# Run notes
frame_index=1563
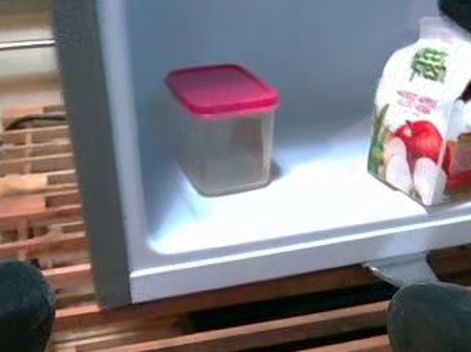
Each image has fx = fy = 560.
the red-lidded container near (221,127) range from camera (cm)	36
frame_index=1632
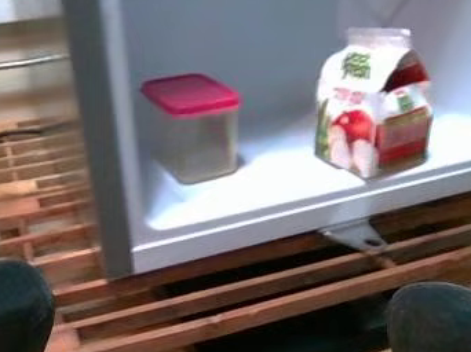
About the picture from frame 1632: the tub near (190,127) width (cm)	7
